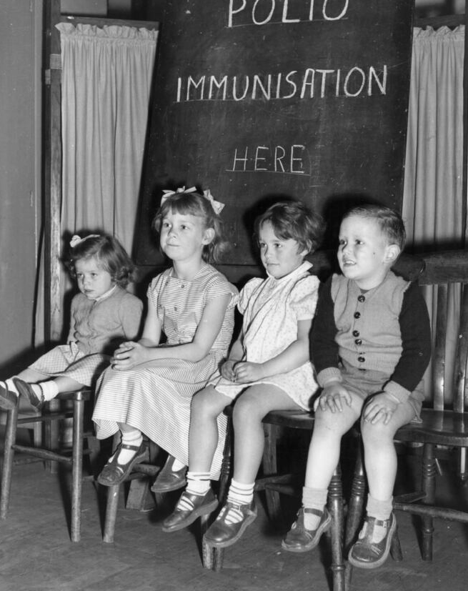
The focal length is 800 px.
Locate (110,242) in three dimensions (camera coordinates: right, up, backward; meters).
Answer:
(-0.51, 0.22, -3.35)

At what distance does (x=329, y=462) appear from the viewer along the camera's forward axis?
2277mm

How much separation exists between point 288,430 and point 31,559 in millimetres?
1438

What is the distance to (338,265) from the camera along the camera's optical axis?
9.07 ft

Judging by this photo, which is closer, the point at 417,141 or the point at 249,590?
the point at 249,590

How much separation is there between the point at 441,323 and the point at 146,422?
1027 mm

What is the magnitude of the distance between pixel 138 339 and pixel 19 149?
1.52 m

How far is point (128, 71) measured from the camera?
12.1 feet

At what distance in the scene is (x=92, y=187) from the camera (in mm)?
3737

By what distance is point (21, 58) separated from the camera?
4.10m

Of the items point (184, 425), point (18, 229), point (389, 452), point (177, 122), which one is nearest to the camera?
point (389, 452)

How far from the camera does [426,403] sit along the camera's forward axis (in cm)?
351

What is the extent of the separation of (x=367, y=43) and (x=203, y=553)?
190cm

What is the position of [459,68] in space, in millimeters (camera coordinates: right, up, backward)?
(971, 977, -3436)

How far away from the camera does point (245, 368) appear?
2596mm

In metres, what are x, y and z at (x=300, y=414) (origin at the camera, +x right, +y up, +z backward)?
(0.20, -0.36, -2.45)

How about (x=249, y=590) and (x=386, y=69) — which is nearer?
(x=249, y=590)

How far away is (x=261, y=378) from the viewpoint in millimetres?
2605

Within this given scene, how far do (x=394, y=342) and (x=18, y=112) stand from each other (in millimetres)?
2550

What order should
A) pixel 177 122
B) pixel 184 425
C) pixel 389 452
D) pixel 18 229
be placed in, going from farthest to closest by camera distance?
pixel 18 229 > pixel 177 122 > pixel 184 425 > pixel 389 452

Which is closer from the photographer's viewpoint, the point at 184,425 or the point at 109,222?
the point at 184,425

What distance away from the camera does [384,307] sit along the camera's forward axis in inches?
97.9

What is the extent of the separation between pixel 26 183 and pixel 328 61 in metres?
1.81
